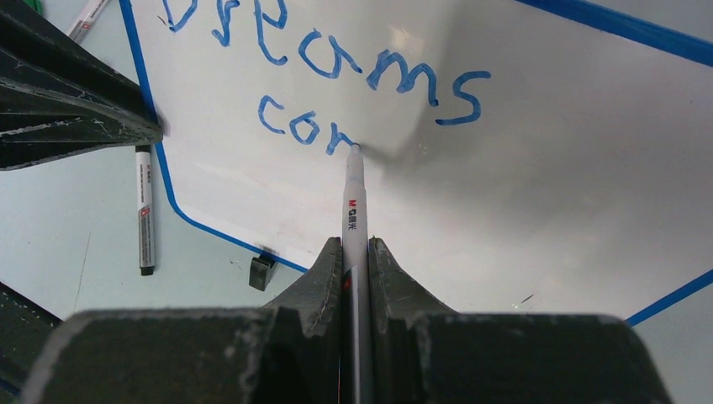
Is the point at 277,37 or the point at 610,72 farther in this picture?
the point at 277,37

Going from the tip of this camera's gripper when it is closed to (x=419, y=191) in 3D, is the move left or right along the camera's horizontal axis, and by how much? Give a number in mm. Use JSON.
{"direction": "right", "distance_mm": 31}

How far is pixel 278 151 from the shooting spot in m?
0.200

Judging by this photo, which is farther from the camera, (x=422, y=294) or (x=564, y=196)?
(x=564, y=196)

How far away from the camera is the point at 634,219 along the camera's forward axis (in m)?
0.158

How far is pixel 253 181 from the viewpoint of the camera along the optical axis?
22.3 cm

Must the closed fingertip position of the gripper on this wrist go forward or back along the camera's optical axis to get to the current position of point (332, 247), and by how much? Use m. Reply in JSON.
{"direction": "back", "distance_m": 0.021}

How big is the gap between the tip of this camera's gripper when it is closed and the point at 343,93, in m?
0.069

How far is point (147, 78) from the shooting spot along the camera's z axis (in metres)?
0.195

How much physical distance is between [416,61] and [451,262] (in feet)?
0.391

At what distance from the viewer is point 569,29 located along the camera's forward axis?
121 mm

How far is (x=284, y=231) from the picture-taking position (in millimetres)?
248

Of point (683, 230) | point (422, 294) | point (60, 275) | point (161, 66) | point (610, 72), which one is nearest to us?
point (422, 294)

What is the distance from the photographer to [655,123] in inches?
5.15

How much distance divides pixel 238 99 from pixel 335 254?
11.0cm

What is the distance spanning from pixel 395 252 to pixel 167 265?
7.58 inches

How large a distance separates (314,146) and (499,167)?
92 mm

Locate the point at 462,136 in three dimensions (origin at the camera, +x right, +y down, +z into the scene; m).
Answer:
(0.046, -0.030, 0.158)

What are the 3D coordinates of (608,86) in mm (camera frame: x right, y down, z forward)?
(89, -42, 128)

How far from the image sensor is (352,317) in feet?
0.341

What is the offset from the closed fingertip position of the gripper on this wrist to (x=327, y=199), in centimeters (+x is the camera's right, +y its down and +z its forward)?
(-1.8, -2.0, 6.4)

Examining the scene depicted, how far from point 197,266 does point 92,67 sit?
6.34 inches

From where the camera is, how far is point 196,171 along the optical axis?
23.4cm

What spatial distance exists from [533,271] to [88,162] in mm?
351

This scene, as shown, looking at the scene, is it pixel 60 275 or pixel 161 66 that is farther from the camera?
pixel 60 275

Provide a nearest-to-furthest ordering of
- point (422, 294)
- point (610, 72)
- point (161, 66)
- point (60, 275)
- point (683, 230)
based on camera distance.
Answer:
point (422, 294) → point (610, 72) → point (683, 230) → point (161, 66) → point (60, 275)

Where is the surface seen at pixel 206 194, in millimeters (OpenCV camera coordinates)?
(-105, -6, 247)
